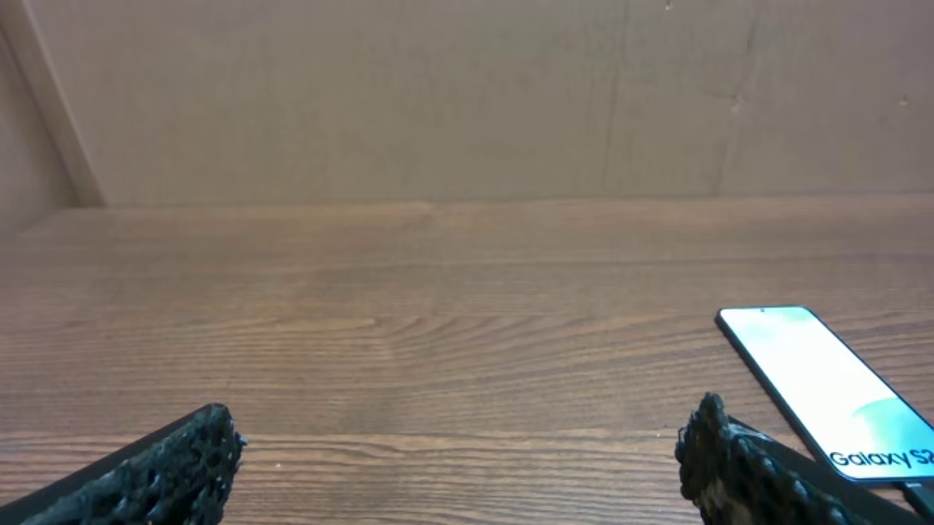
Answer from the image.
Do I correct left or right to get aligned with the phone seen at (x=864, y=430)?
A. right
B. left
A
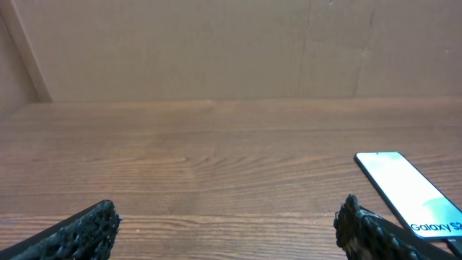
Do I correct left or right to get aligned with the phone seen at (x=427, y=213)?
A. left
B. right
B
